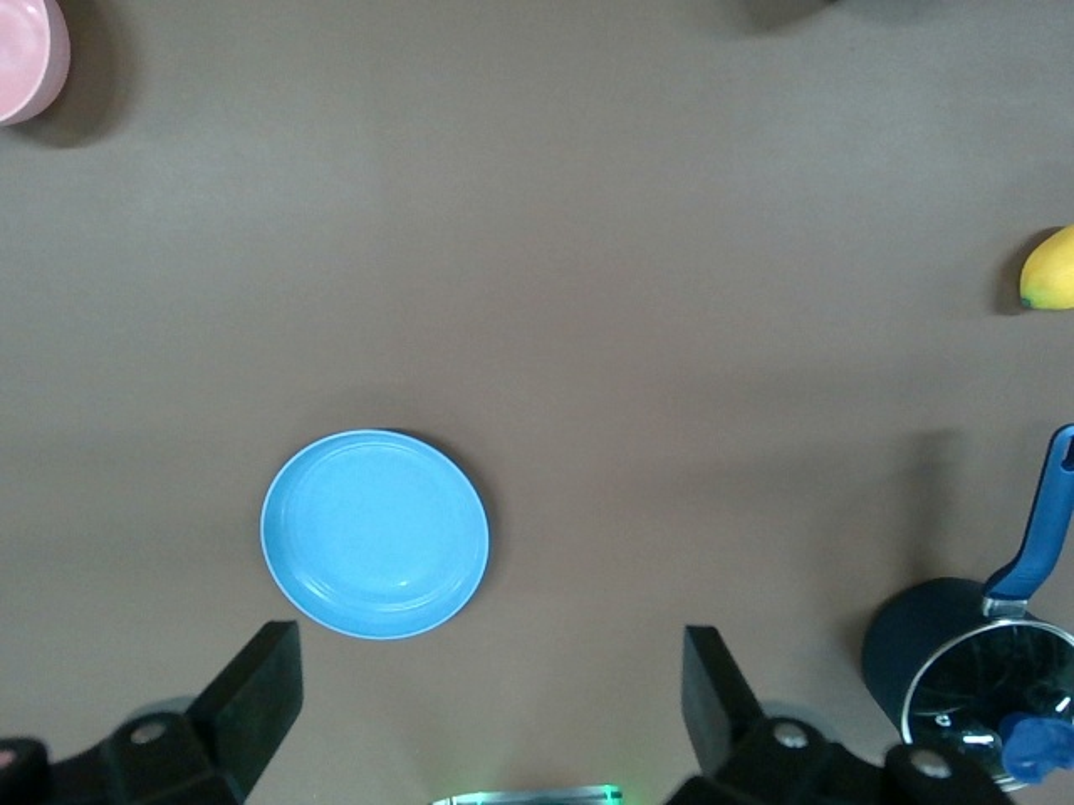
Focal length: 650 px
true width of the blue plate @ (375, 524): 0.198m
